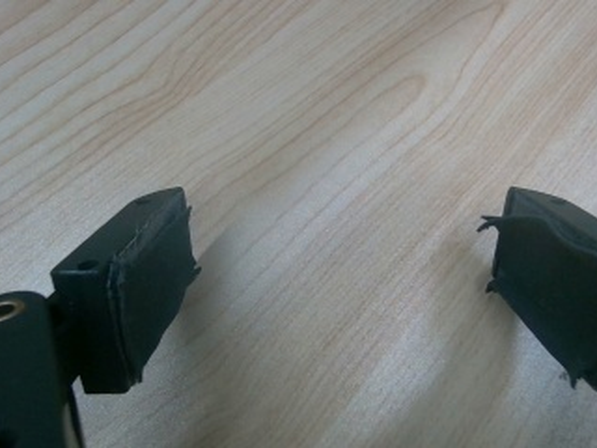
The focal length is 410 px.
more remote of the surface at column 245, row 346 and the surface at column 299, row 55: The surface at column 299, row 55
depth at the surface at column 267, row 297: 0.106 m
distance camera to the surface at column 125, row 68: 0.137 m
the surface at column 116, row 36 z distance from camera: 0.143 m
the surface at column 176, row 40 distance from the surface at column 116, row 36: 0.021 m
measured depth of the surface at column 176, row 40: 0.142 m
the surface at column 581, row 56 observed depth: 0.136 m
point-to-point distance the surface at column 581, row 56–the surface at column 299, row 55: 0.098 m
